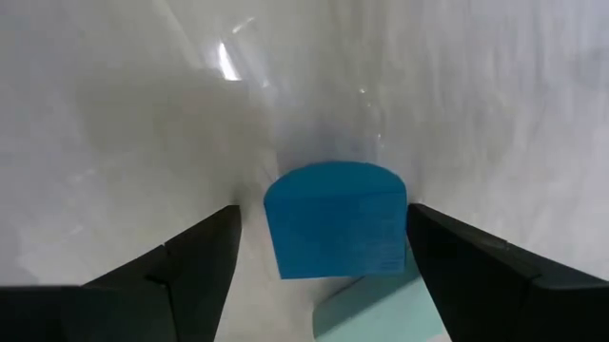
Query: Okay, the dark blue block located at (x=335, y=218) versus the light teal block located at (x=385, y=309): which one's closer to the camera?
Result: the dark blue block
